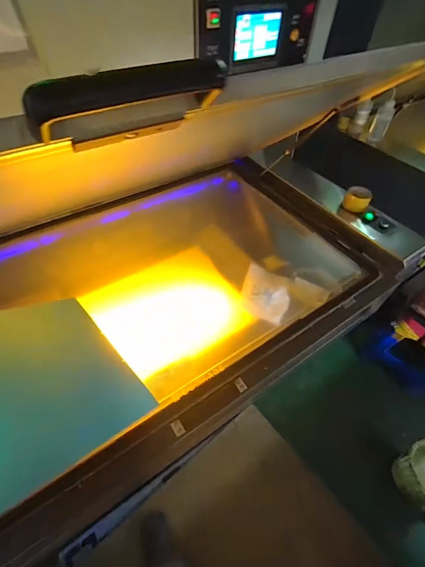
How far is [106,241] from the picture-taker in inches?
46.96

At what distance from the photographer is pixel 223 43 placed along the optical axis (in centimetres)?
72.9

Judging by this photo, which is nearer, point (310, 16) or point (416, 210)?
point (310, 16)

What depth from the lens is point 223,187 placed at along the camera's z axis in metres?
1.269

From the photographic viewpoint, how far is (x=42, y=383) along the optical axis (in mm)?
573

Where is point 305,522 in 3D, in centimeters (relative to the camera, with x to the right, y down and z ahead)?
(38.6, 99.5, 115.8)

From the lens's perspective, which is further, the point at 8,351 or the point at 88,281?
the point at 88,281

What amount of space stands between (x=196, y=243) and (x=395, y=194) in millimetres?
1093

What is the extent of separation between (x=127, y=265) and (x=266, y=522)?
1.235 m

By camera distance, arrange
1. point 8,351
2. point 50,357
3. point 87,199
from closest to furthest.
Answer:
1. point 8,351
2. point 50,357
3. point 87,199

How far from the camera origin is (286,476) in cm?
124.4

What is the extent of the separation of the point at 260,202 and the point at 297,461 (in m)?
1.187

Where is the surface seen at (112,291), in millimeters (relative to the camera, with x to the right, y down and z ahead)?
(-442, 37, 1224)

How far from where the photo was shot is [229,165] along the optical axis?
4.062 ft

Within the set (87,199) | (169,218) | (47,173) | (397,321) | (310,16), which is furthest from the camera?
(397,321)

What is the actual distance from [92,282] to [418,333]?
164.5 cm

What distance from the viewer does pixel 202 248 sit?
1262mm

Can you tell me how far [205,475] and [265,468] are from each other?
0.908ft

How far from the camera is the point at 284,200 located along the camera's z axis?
1.152m

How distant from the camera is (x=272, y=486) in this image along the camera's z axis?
4.015 ft

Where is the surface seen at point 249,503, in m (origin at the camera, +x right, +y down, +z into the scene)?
(0.158, 0.948, 1.197)

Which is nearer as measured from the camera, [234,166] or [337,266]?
[337,266]

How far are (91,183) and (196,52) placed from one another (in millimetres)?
644
